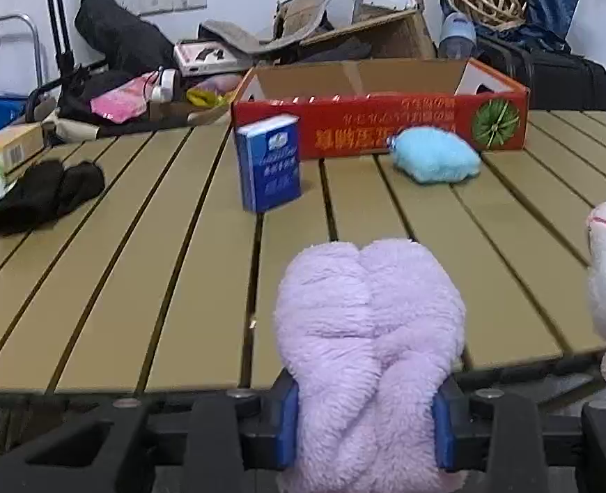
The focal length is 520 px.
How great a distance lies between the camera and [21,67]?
1.204 metres

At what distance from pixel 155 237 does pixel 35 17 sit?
1103 mm

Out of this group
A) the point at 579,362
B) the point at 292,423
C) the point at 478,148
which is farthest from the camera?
the point at 478,148

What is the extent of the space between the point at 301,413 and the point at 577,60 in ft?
3.502

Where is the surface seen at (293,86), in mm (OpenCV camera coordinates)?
(-17, -236, 750)

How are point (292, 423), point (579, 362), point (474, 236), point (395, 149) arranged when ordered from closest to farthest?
point (292, 423) < point (579, 362) < point (474, 236) < point (395, 149)

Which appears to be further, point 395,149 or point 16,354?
point 395,149

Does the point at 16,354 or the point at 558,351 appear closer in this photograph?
the point at 558,351

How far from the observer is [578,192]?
1.482 feet

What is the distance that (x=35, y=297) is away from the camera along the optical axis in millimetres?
365

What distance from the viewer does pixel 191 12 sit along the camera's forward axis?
1188mm

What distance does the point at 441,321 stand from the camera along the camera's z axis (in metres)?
0.134

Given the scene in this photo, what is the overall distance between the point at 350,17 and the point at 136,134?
1.570 ft

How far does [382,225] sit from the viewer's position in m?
0.421

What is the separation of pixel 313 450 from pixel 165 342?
0.715ft

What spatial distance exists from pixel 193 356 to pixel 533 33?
106.8cm

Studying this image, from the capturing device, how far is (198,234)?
43.5cm

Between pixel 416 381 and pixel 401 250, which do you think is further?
pixel 401 250

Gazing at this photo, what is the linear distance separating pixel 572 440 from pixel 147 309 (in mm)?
299

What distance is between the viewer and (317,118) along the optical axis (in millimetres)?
544

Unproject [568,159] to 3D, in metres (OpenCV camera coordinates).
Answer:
(0.301, -0.101, 0.533)

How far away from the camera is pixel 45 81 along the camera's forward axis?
1211mm

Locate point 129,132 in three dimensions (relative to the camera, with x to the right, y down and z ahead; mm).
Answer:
(-285, -183, 802)
